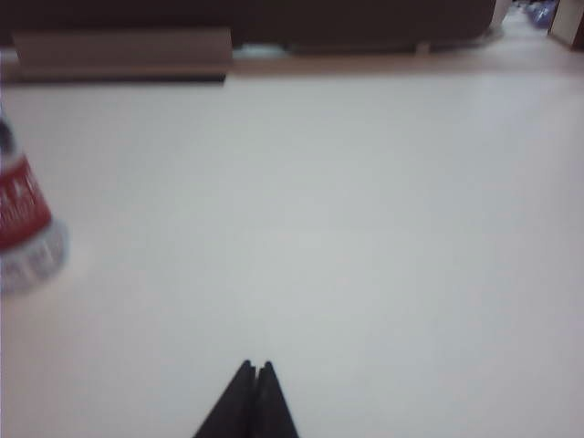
the bottle at 23,220 offset left or right: Left by 17.2 cm
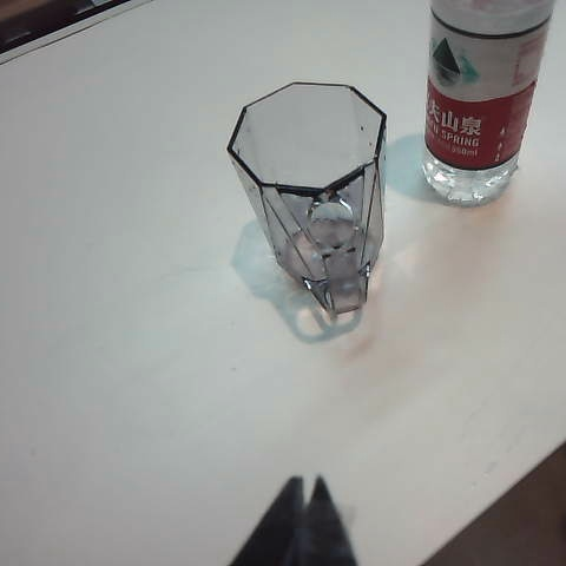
the bottle offset left or right: Right by 7.2 cm
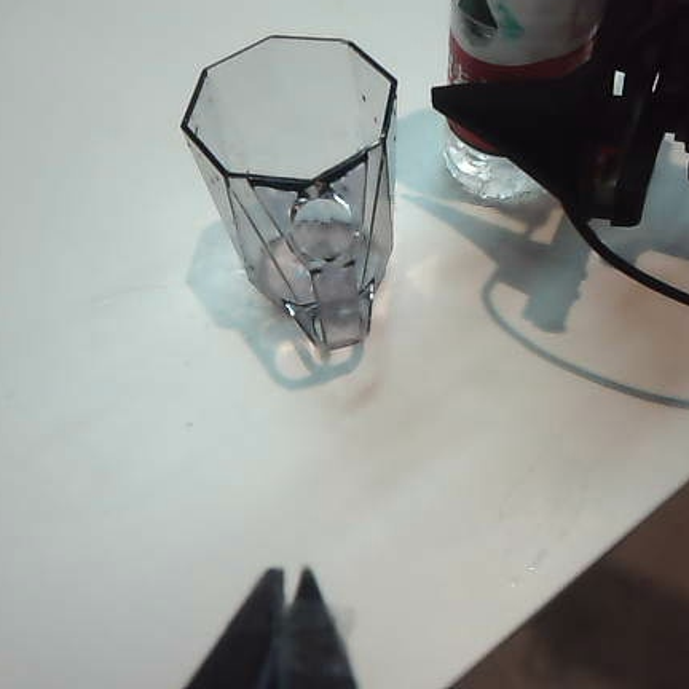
the bottle offset left or right: Right by 7.2 cm
